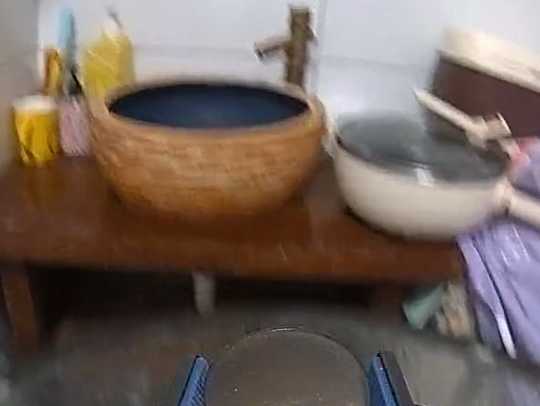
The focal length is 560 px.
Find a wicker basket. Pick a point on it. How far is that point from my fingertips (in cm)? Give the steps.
Where the fingertips would meet: at (290, 367), depth ≈ 13.1 cm
Wicker basket: at (198, 175), depth ≈ 75.5 cm
Forward = object depth - fingertip depth = 75.5 - 13.1 = 62.4 cm
Right of the fingertips ≈ -12.6 cm
Down from the fingertips ≈ -9.9 cm
Distance = √(forward² + right² + down²) = √(62.4² + (-12.6)² + (-9.9)²) = 64.4 cm
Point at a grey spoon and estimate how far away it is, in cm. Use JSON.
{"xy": [284, 392], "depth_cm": 11.1}
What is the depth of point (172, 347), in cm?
57.5
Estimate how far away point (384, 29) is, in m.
1.098
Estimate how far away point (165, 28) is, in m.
1.071
